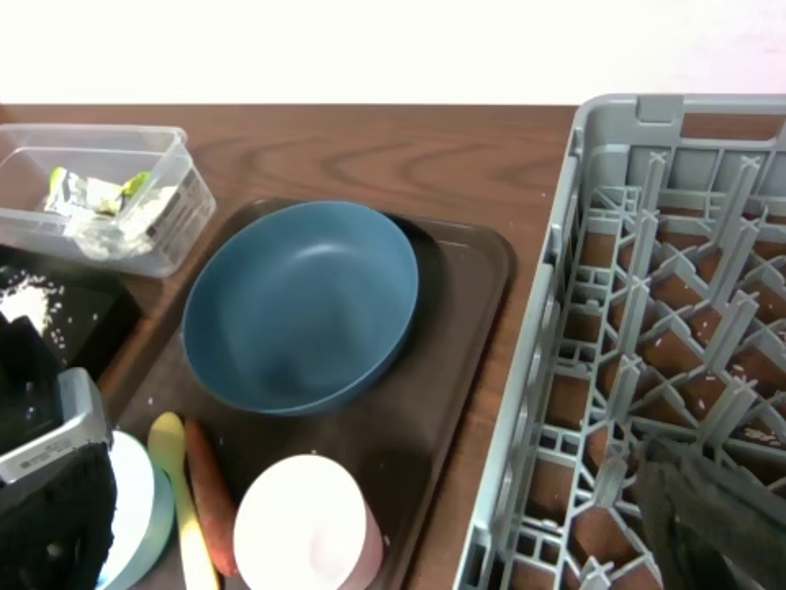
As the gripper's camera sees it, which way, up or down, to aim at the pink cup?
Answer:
down
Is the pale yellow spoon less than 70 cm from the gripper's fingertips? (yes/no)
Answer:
yes
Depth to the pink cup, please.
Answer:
approx. 28.0 cm
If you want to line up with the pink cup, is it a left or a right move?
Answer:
left
